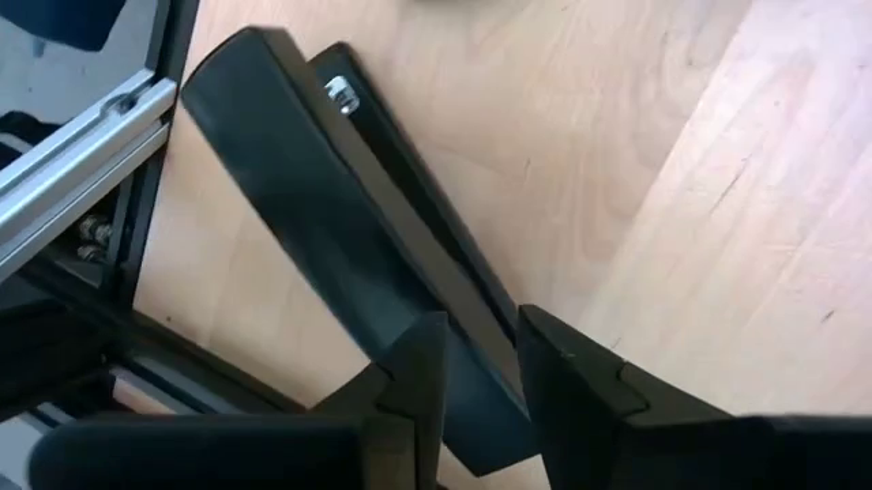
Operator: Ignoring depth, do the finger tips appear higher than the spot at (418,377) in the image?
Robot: yes
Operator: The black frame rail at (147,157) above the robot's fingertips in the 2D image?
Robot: yes
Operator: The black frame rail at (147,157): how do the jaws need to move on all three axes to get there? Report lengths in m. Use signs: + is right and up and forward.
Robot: [-0.133, +0.027, +0.090]
